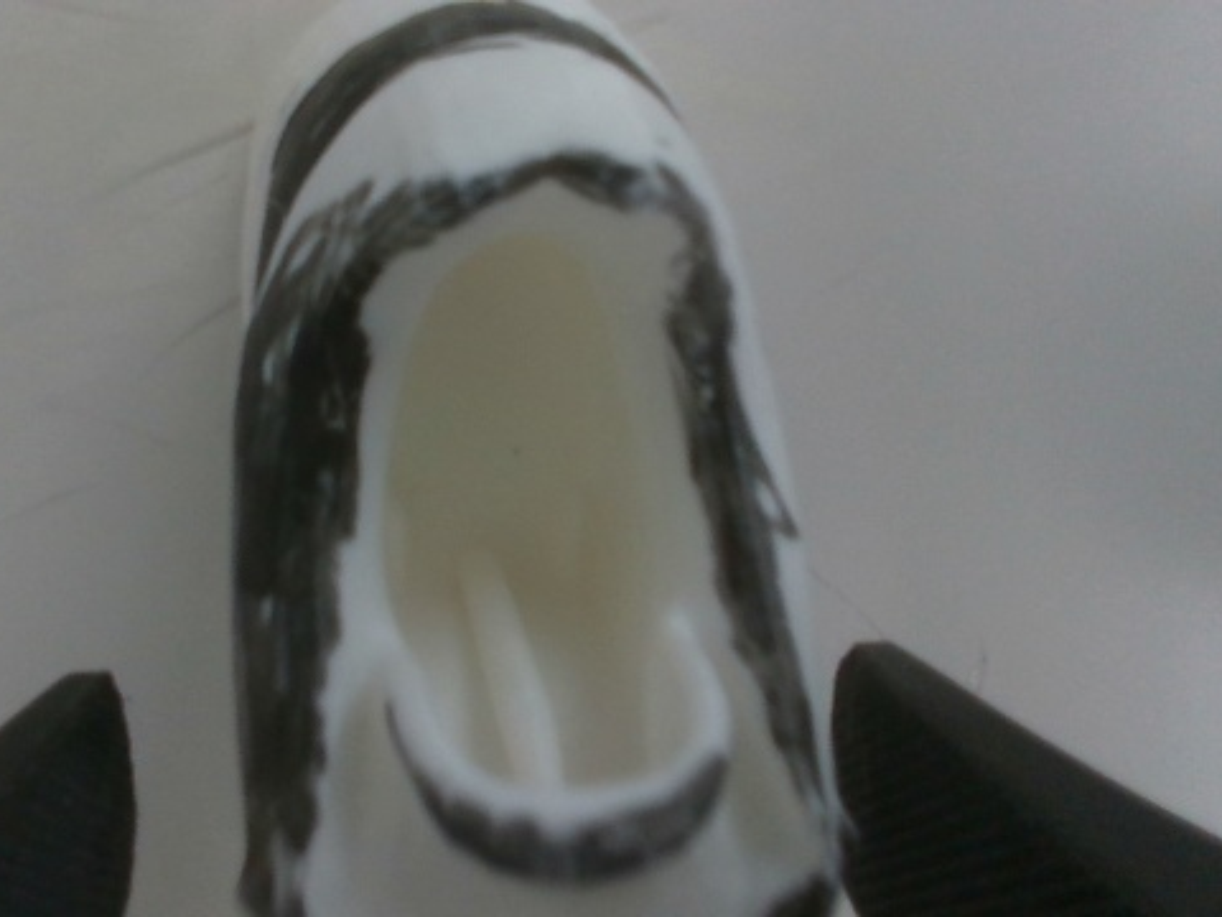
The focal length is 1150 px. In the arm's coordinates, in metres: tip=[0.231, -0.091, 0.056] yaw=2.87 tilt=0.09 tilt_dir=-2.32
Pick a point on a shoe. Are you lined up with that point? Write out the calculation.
Shoe: pixel (518, 485)
Spot straight below the gripper: (490, 759)
Offset right in the picture: about 0.005 m
Offset up in the picture: about 0.024 m
Picture right, in the arm's axes = (cos(yaw), sin(yaw)) = (cos(2.87), sin(2.87)) = (-0.963, 0.268)
Picture up, in the arm's axes = (-sin(yaw), cos(yaw)) = (-0.268, -0.963)
Move = offset right * picture right + offset up * picture up = 0.005 * (-0.963, 0.268) + 0.024 * (-0.268, -0.963) = (-0.011, -0.022) m
Goal = tip + move = (0.231, -0.091) + (-0.011, -0.022) = (0.220, -0.113) m
Distance to move = sqrt((-0.011)^2 + (-0.022)^2) = 0.025 m
Lined up (within 0.02 m)? 0.025 >= 0.02, so no
